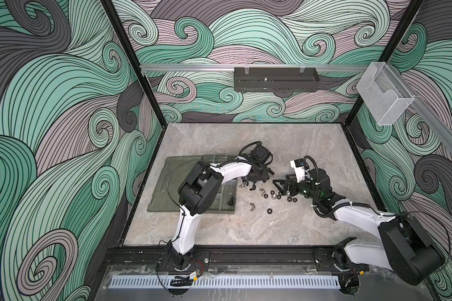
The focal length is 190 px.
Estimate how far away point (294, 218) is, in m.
0.860
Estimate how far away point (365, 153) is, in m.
1.108
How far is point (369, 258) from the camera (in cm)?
54.8
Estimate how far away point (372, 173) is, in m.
1.048
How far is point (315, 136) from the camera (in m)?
1.176
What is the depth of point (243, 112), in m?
1.203
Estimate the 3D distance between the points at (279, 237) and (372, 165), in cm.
65.2
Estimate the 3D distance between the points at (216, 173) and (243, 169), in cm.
14.9
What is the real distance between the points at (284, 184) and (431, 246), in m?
0.427
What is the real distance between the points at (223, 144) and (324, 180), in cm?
63.2
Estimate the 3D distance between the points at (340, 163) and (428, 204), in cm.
38.1
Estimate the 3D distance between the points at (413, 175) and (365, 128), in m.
0.372
